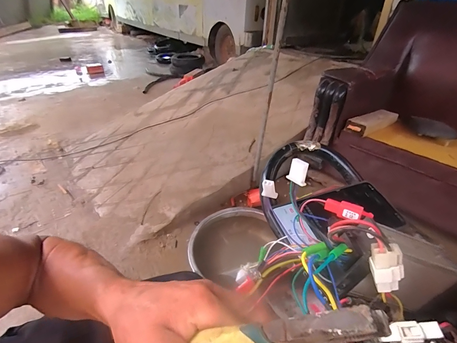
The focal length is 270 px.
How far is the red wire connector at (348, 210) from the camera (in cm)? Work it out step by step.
Endpoints: (324, 207), (373, 215)
Real size ≈ 4.2 cm
Size in the image = √((373 - 324)² + (215 - 207)²) = 50 px
Distance = focal length · real size / size in the image = 270 · 4.2 / 50 = 22.7 cm
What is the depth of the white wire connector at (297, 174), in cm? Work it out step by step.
Endpoints: (303, 161), (295, 183)
Real size ≈ 2.1 cm
Size in the image = √((303 - 295)² + (183 - 161)²) = 23 px
Distance = focal length · real size / size in the image = 270 · 2.1 / 23 = 24.7 cm
